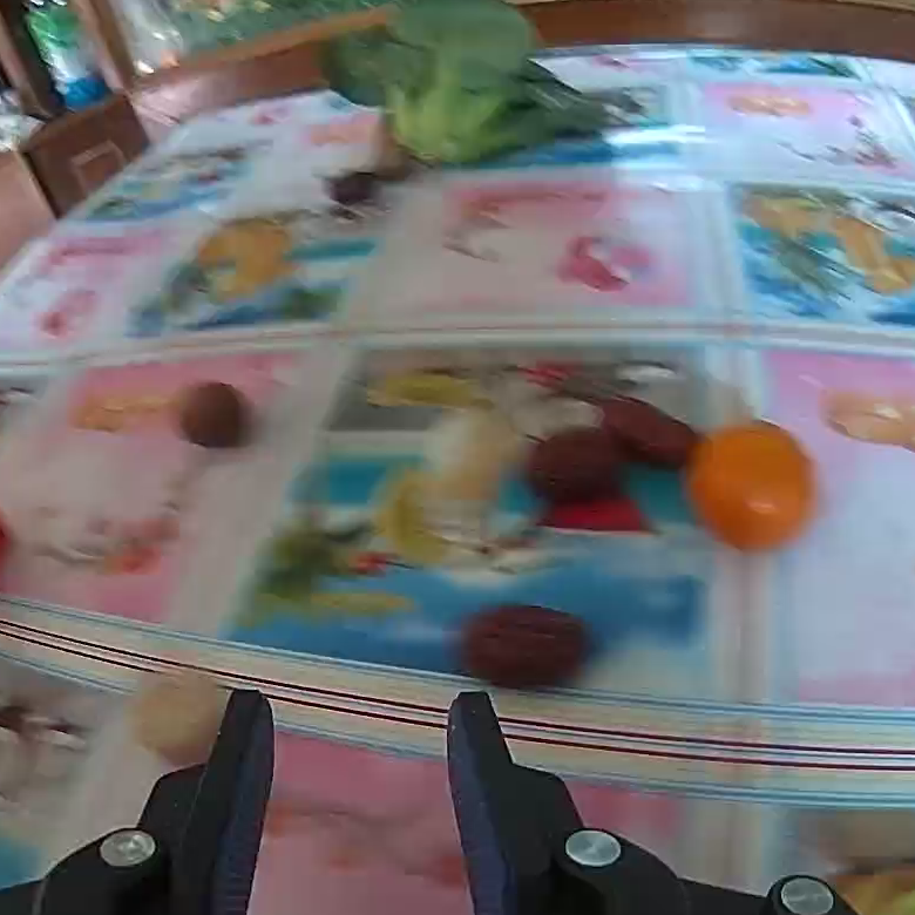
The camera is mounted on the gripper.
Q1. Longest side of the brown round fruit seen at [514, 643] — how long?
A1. 2.9 centimetres

